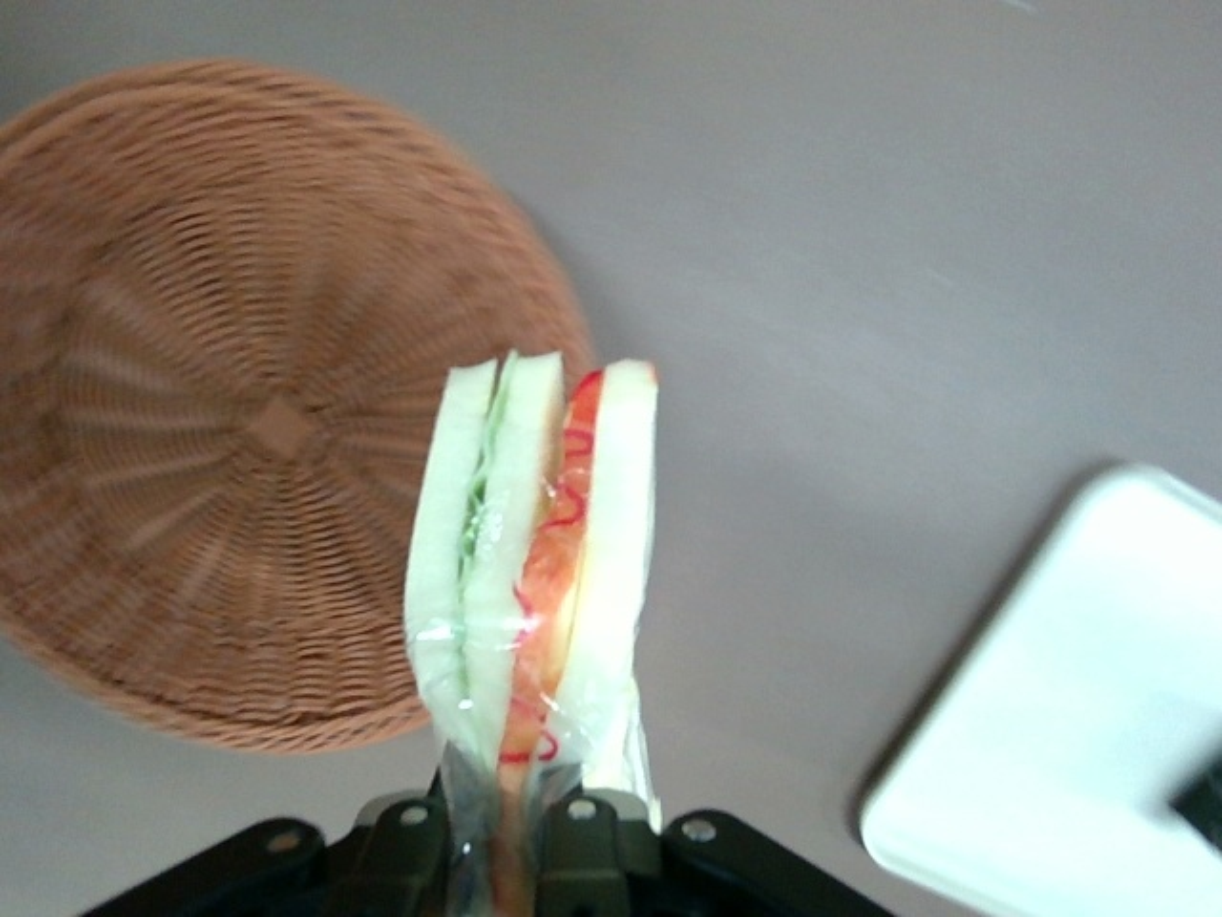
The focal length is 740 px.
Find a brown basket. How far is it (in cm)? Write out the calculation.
Position in the image: (210, 421)
Endpoints: (296, 75), (296, 751)
Span in the image = 751 - 75 = 676 px
True span ≈ 29.5 cm
Depth = focal length * true span / span in the image = 740 * 29.5 / 676 = 32.3 cm
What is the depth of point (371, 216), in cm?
33.0
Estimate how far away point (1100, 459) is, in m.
0.38
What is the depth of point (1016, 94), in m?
0.34
